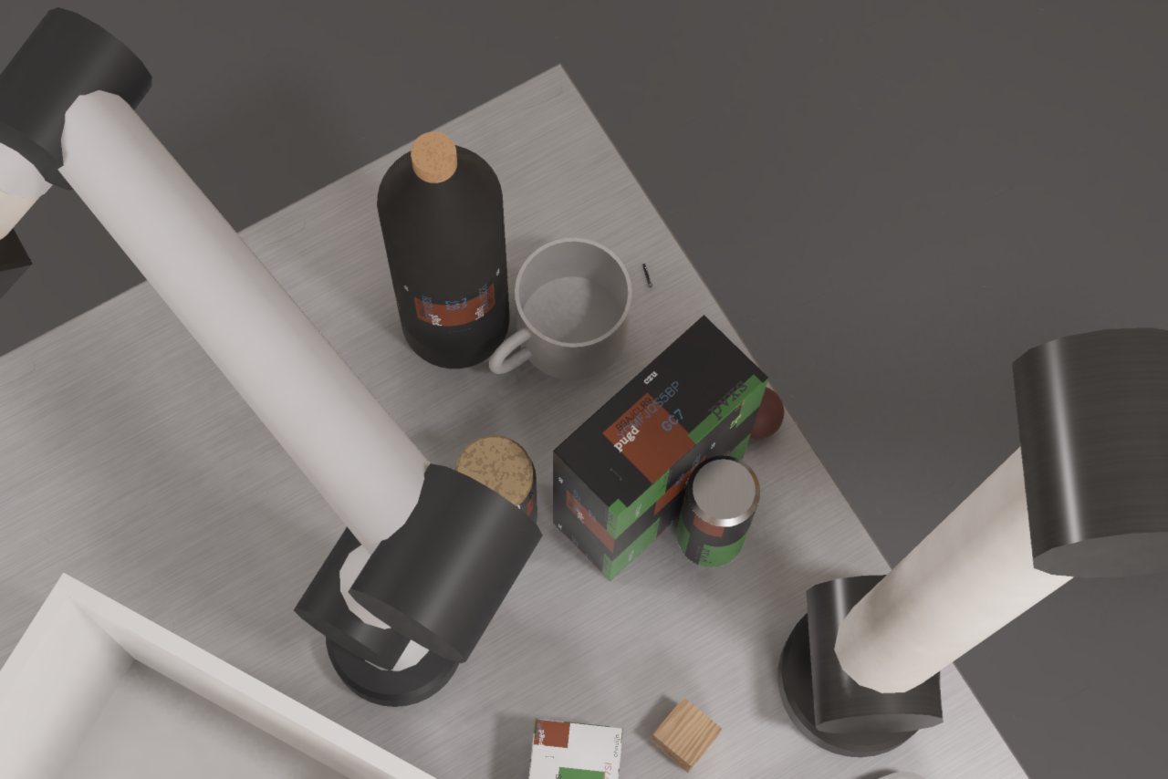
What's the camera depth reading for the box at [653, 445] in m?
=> 1.37
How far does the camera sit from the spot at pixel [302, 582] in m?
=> 1.54
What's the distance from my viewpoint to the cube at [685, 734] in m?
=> 1.47
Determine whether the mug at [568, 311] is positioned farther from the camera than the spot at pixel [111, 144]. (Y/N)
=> Y
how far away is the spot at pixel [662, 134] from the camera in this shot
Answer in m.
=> 2.57
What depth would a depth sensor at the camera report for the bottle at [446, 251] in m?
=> 1.37
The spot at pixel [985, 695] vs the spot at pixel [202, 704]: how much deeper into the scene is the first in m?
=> 0.84
